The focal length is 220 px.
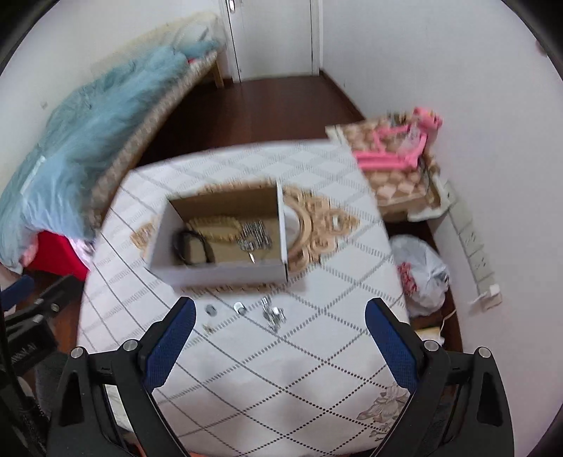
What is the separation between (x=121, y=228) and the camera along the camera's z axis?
370mm

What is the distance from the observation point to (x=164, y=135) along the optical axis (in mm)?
1392

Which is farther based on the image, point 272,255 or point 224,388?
point 272,255

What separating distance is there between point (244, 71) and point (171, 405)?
2587mm

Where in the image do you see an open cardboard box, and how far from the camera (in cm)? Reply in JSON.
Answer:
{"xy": [218, 269], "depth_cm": 24.3}

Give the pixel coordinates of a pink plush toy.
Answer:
(398, 144)

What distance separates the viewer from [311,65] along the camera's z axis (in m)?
1.77

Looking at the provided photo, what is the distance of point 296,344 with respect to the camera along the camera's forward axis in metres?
0.25

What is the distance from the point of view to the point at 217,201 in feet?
1.04

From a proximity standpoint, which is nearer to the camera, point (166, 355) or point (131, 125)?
point (166, 355)

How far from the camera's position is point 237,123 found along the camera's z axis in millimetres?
1356

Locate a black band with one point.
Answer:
[192,246]

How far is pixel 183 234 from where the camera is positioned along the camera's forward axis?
0.33 meters

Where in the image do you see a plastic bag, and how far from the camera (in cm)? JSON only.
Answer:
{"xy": [421, 271], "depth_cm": 55.5}

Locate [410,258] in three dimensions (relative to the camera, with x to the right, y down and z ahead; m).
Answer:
(0.428, 0.063, 0.617)

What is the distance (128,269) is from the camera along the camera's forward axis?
32.0 centimetres

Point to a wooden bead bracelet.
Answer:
(215,227)

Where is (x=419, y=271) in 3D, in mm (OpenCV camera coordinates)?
(419, 99, 552)

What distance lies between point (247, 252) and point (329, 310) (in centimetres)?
14.5

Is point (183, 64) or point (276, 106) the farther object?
point (276, 106)

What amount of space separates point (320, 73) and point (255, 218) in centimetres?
237.9

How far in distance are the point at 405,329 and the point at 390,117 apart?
3.295ft

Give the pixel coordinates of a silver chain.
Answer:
(253, 237)
